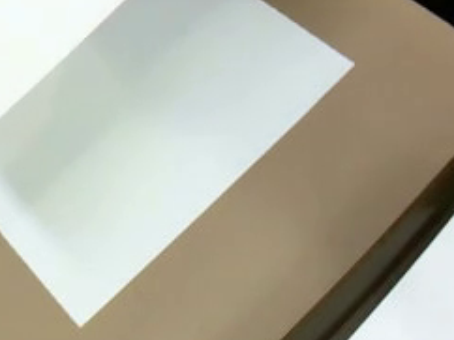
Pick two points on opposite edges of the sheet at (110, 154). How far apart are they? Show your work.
Actual span ≈ 29.1 cm
Edges: (11, 244), (270, 10)
Span in pixels = √((270 − 11)² + (244 − 10)²) = 349 px
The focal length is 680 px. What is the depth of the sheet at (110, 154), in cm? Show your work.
Depth = focal length × actual span ÷ span in pixels = 680 × 29.1 ÷ 349 = 56.7 cm
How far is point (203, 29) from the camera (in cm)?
56.1
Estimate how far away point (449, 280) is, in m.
0.425
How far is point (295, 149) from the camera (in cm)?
49.7
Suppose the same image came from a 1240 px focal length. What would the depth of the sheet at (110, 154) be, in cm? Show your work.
Depth = focal length × actual span ÷ span in pixels = 1240 × 29.1 ÷ 349 = 103.4 cm
